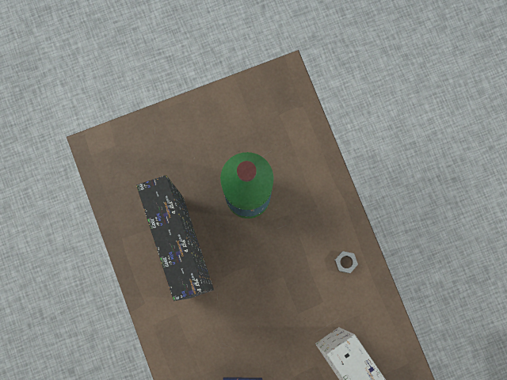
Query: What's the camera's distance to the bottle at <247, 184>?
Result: 1.11 metres
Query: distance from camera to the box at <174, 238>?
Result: 1.10 metres
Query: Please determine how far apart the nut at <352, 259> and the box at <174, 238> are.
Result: 0.41 metres
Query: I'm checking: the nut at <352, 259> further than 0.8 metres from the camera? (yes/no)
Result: Yes
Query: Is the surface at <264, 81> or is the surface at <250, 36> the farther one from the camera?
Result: The surface at <250, 36>
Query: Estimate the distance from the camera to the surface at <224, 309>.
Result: 1.36 metres
